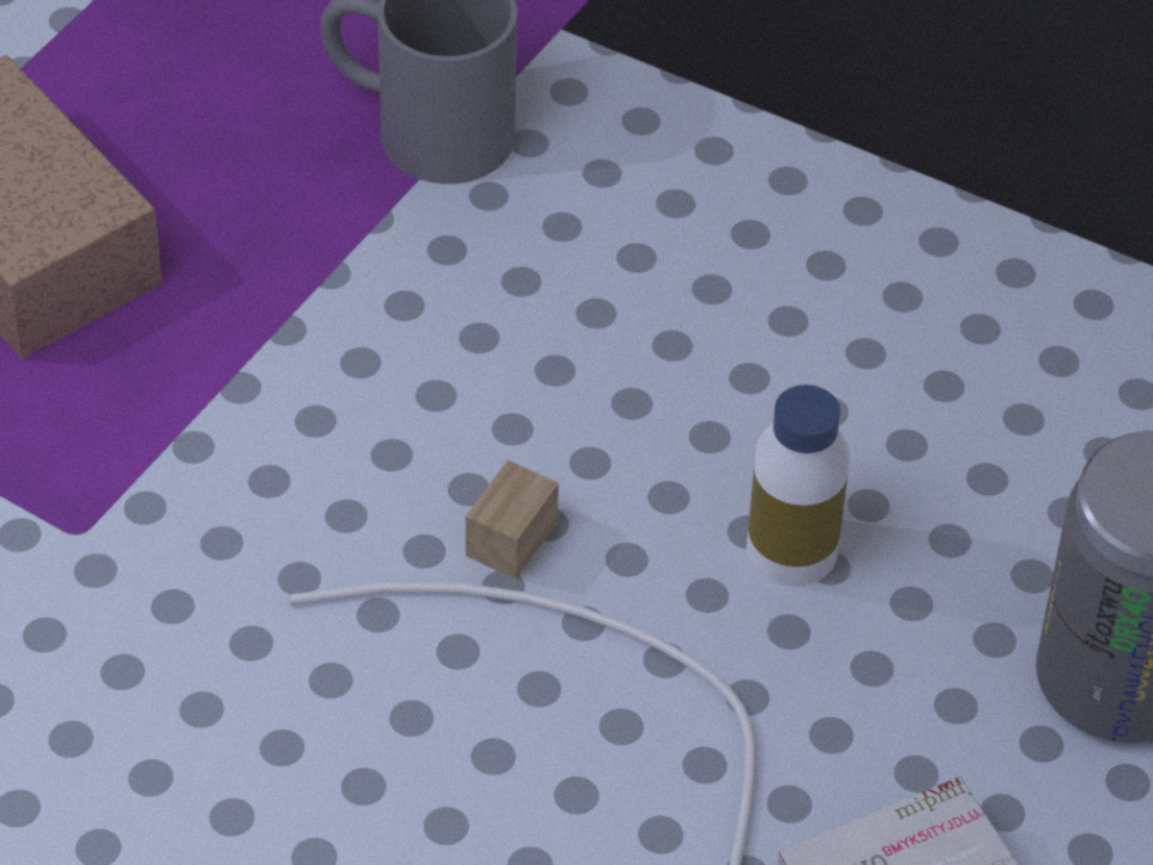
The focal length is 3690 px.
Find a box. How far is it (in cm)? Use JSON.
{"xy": [62, 223], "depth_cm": 180.1}
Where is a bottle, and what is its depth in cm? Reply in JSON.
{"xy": [798, 488], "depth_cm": 168.5}
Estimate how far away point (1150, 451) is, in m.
1.618
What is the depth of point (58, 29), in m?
1.966
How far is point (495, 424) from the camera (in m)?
1.800
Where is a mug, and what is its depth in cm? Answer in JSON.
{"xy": [437, 82], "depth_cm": 184.3}
